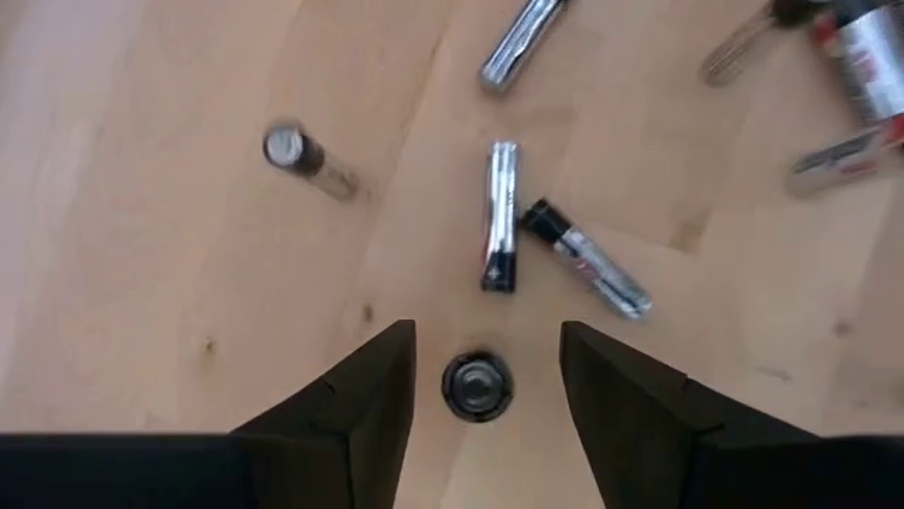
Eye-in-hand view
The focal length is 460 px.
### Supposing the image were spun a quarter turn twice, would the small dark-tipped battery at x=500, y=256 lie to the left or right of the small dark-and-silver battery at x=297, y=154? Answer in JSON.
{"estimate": "left"}

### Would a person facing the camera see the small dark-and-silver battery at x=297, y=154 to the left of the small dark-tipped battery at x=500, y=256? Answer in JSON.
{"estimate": "no"}

